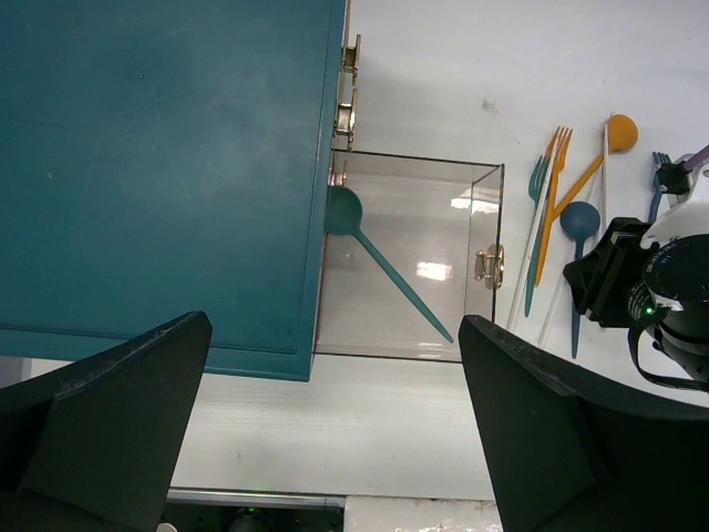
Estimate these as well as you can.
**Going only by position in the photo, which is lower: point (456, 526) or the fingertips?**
Point (456, 526) is lower in the photo.

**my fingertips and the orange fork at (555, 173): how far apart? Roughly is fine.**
I'd put it at 430mm.

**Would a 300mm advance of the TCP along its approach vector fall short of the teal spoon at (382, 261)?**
no

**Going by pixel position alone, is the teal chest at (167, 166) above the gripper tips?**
Yes.

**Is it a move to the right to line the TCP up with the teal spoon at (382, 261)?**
yes

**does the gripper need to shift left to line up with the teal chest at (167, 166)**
yes

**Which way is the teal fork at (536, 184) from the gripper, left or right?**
Hmm, right.

